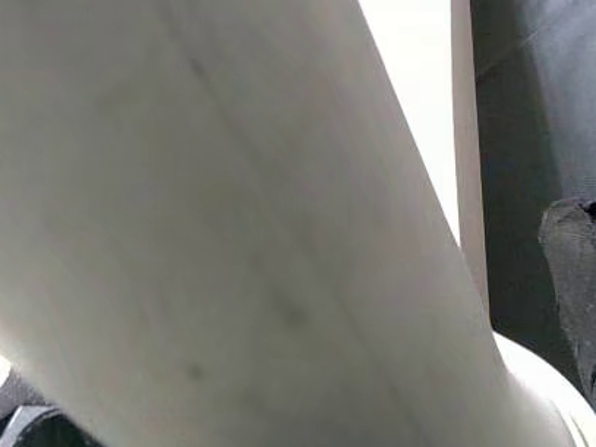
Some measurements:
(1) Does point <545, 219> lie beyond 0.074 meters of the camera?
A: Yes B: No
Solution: A
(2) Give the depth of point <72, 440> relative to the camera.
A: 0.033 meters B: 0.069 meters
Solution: B
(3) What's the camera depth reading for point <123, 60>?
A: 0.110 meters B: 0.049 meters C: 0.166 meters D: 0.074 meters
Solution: B
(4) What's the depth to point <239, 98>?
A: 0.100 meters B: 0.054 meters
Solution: B
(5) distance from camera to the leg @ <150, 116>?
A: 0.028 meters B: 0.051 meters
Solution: B
